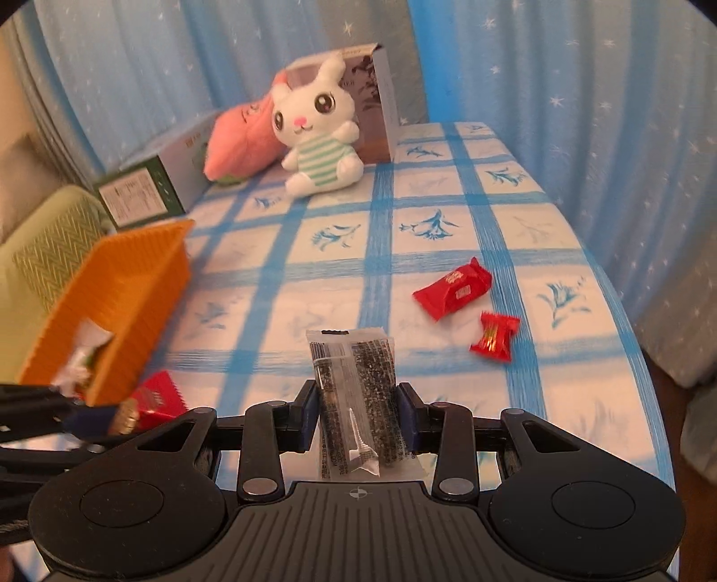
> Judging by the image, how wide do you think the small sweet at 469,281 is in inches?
That'd be about 1.2 inches.
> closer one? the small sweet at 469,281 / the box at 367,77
The small sweet is nearer.
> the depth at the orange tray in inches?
About 16.2 inches.
